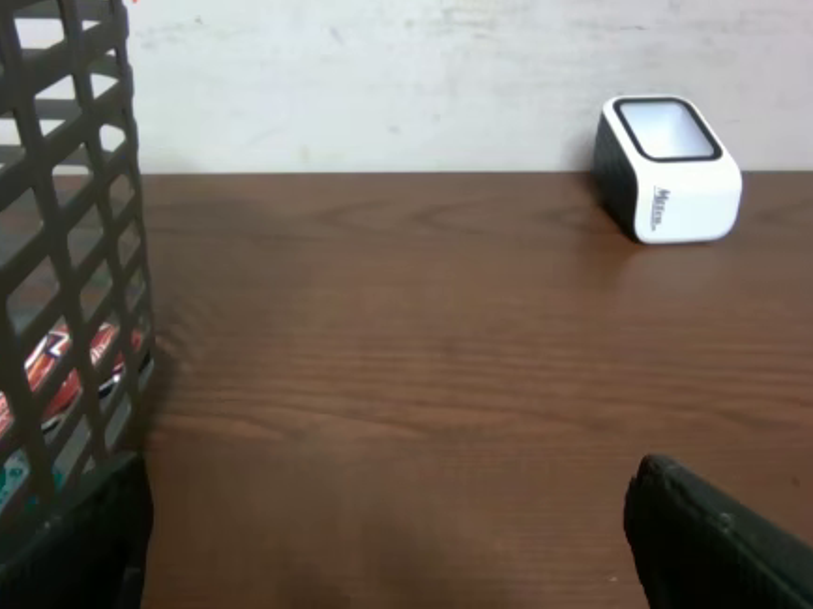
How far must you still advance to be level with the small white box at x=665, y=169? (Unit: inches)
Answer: 14.9 in forward.
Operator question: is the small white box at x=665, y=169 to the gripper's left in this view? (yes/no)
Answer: no
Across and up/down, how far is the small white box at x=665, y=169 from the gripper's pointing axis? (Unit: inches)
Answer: 8.4 in right / 2.4 in down.
